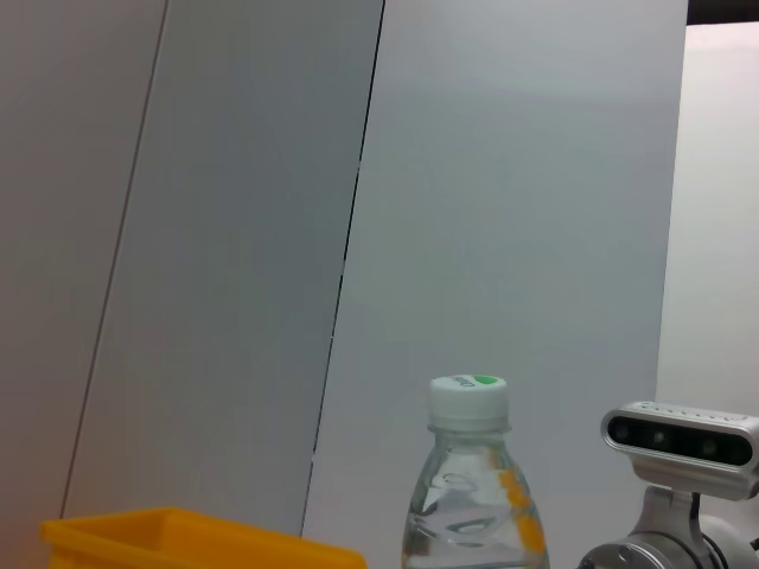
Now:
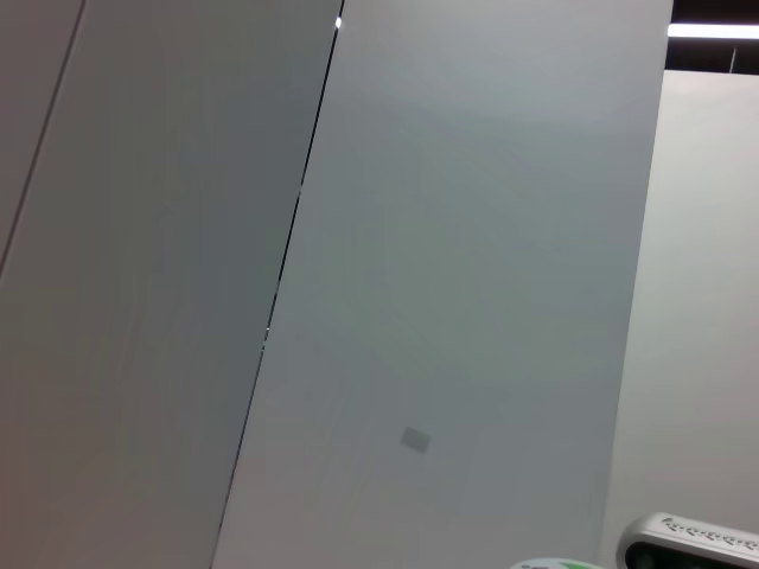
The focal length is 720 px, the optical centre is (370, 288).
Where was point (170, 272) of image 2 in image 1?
[246, 260]
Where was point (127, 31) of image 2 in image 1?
[194, 63]
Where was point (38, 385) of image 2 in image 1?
[149, 356]
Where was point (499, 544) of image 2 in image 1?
[555, 483]
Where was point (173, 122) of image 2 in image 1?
[238, 134]
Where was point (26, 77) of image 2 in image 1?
[119, 111]
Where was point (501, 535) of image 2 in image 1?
[556, 474]
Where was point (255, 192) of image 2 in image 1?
[315, 187]
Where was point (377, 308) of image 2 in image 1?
[432, 281]
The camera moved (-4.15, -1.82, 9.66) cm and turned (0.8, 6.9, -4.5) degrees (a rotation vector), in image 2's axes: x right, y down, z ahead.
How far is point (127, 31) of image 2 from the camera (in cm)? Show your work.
Match in image 1: (194, 63)
Lens distortion: small
With the camera's turn undone = (194, 63) rotated by (-0.8, -6.9, 4.5) degrees = (119, 49)
Shift in y = 49 - 31 = 18 px
Pixels from centre = 49 - 288 = -239 px
Depth = (focal length * move down - pixels from centre * move ahead) / shift = (720 * (-1.82) - (-239) * 9.66) / 18 = (-1310.4 - (-2308.74)) / 18 = 998.34 / 18 = 55.5 cm
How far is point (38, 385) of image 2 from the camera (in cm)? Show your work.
Match in image 1: (149, 356)
Lens distortion: small
With the camera's turn undone = (149, 356) rotated by (-0.8, -6.9, 4.5) degrees = (44, 348)
Shift in y = 348 - 385 = -37 px
Pixels from centre = 348 - 288 = 60 px
Depth = (focal length * move down - pixels from centre * move ahead) / shift = (720 * (-1.82) - 60 * 9.66) / (-37) = (-1310.4 - 579.6) / (-37) = -1890 / (-37) = 51.1 cm
